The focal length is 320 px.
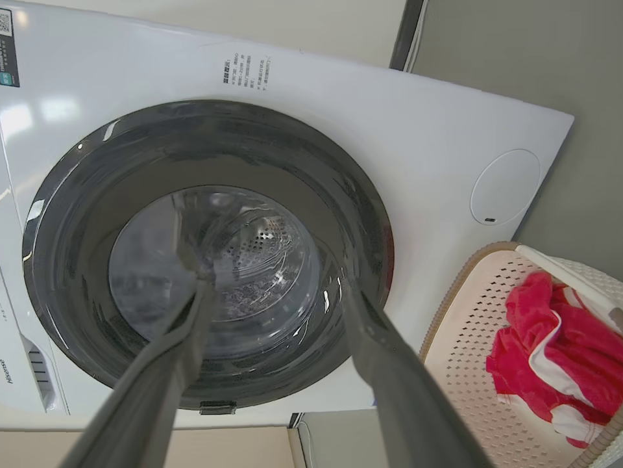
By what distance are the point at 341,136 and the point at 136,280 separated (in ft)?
1.07

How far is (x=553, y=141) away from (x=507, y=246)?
0.16m

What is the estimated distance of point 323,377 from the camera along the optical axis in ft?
1.72

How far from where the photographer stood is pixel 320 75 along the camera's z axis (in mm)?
319

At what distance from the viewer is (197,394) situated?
0.50 meters

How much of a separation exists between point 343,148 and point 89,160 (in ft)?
0.89

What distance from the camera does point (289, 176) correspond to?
346mm

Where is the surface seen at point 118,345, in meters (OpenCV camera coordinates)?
(-0.284, 0.165, 0.437)

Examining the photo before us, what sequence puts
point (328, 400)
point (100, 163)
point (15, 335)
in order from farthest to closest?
point (328, 400)
point (15, 335)
point (100, 163)

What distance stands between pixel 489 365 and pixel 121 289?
51.3cm

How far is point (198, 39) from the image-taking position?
28.2cm

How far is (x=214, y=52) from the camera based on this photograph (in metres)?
0.29

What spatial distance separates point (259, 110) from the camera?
0.31 metres

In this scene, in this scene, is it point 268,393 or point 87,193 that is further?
point 268,393

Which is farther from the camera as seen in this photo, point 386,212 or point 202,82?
point 386,212

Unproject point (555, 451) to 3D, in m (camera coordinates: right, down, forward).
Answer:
(0.293, 0.261, 0.400)

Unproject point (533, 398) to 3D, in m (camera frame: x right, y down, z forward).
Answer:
(0.269, 0.200, 0.409)

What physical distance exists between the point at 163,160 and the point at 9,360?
43.4 centimetres

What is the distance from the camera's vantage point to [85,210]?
31.9cm

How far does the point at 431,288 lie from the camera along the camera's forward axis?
49.5 cm

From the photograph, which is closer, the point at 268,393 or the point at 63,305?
the point at 63,305

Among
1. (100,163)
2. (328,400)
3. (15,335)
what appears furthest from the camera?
(328,400)

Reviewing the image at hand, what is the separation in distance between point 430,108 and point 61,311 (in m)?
0.52
